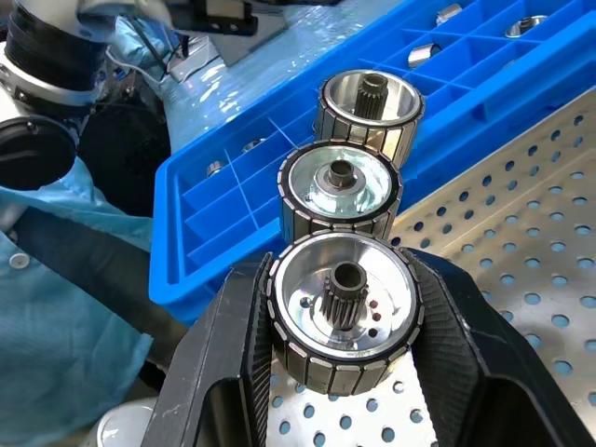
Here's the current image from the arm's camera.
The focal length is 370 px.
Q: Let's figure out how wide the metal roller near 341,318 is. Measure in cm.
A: Around 3.3 centimeters
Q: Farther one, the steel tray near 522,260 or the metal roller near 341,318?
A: The steel tray
